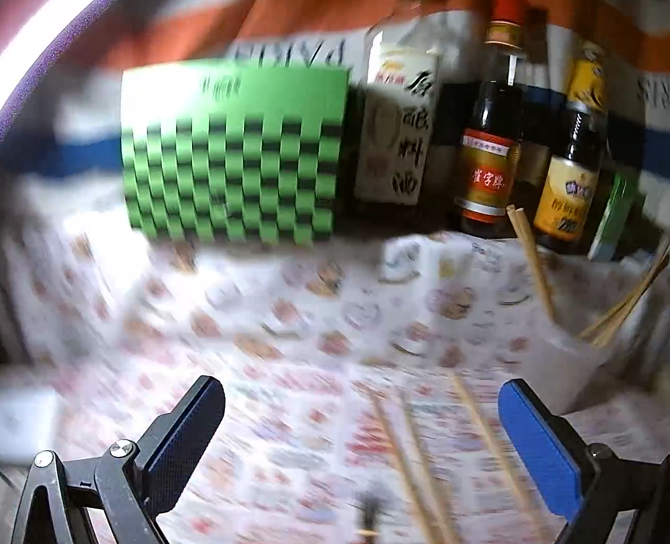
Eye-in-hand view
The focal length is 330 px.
### Judging from the image, how far is the spot at pixel (x=510, y=325) from the spot at pixel (x=489, y=326)? Measure in cm. Digits only.
2.6

### Does the camera see the spot at pixel (x=489, y=326) from a shorter distance than the spot at pixel (x=158, y=64)? Return a boolean.
False

### In this picture, how far from the camera is the spot at pixel (x=512, y=331)? Measure in cm. Digits only.
32.4

### Checking: how far is the spot at pixel (x=510, y=325) from my camera right now? Measure in cm. Digits only.
32.0

### Could you tell me how far apart the spot at pixel (x=412, y=419) and the spot at pixel (x=512, y=331) really are? Measure in cm. Digits only.
15.4

### Tell me how far it is between the spot at pixel (x=158, y=64) and the spot at pixel (x=480, y=53). Measure in cm. Digits only.
31.0

### Please tell me the depth of the spot at pixel (x=412, y=419) as seen from the camera. Measure in cm. Digits only.
27.6

